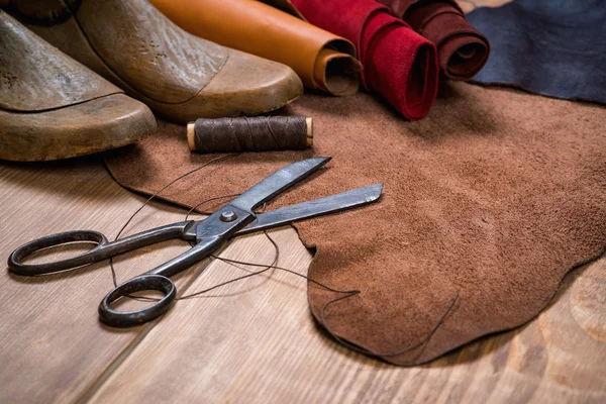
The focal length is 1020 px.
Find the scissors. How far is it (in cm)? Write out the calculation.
Pixel: (196, 233)
Edge pixels: (11, 270), (381, 185)
Span in pixels = sqrt((381 - 11)**2 + (270 - 185)**2) = 380 px
Physical span ~ 23.1 cm
Distance = focal length * physical span / span in pixels = 1020 * 23.1 / 380 = 62.0 cm
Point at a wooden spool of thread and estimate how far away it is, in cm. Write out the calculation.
Pixel: (249, 133)
Edge pixels: (187, 136), (312, 131)
Span in pixels = sqrt((312 - 187)**2 + (136 - 131)**2) = 125 px
Physical span ~ 8.9 cm
Distance = focal length * physical span / span in pixels = 1020 * 8.9 / 125 = 72.6 cm
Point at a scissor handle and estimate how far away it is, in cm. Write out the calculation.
Pixel: (93, 253)
Edge pixels: (8, 263), (192, 222)
Span in pixels = sqrt((192 - 8)**2 + (263 - 222)**2) = 189 px
Physical span ~ 11.3 cm
Distance = focal length * physical span / span in pixels = 1020 * 11.3 / 189 = 61.0 cm
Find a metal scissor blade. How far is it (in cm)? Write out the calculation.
Pixel: (314, 208)
Edge pixels: (235, 233), (382, 189)
Span in pixels = sqrt((382 - 235)**2 + (233 - 189)**2) = 153 px
Physical span ~ 9.8 cm
Distance = focal length * physical span / span in pixels = 1020 * 9.8 / 153 = 65.3 cm
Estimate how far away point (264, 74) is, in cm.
77.9
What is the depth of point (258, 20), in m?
0.847
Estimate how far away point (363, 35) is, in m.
0.848
